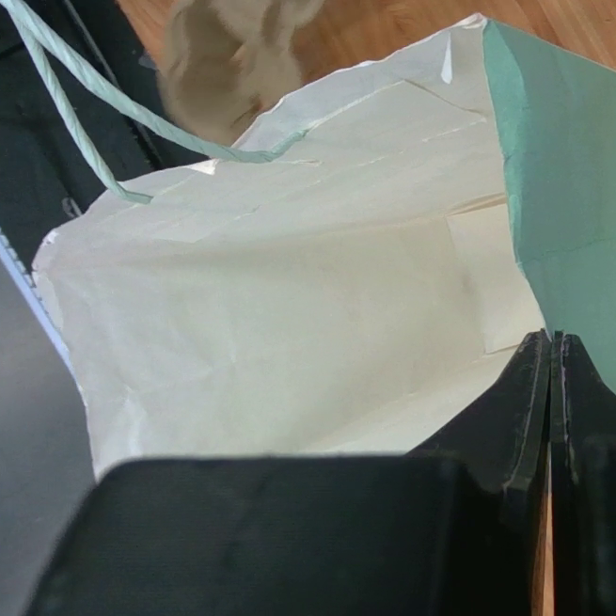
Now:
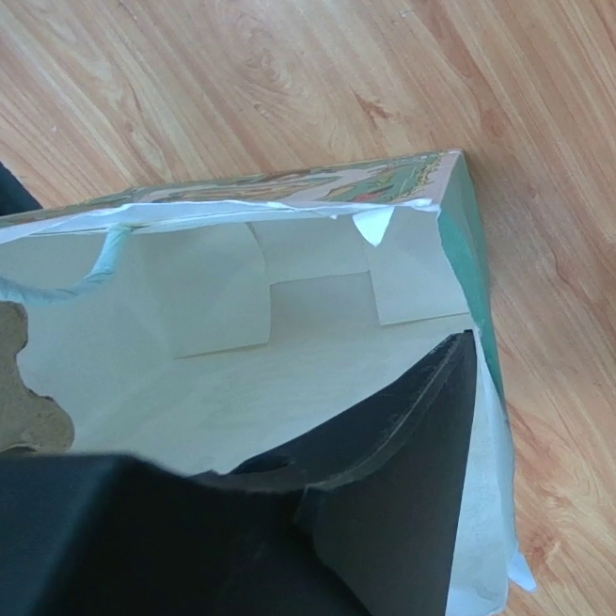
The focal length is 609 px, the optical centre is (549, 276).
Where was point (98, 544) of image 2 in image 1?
on the gripper
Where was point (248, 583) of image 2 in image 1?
on the gripper
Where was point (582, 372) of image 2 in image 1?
out of view
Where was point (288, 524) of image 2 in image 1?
on the gripper
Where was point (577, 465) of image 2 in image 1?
out of view
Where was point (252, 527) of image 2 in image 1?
on the gripper
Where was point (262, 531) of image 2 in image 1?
on the gripper
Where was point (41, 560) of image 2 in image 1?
on the gripper
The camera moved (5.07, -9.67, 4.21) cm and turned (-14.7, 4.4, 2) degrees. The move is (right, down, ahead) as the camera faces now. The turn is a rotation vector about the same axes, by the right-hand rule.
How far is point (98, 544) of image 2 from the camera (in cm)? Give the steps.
In image 1: it moves with the camera, so can't triangulate
Estimated depth: about 3.3 cm
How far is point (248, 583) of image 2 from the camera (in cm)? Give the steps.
In image 1: it moves with the camera, so can't triangulate
Estimated depth: about 4.8 cm
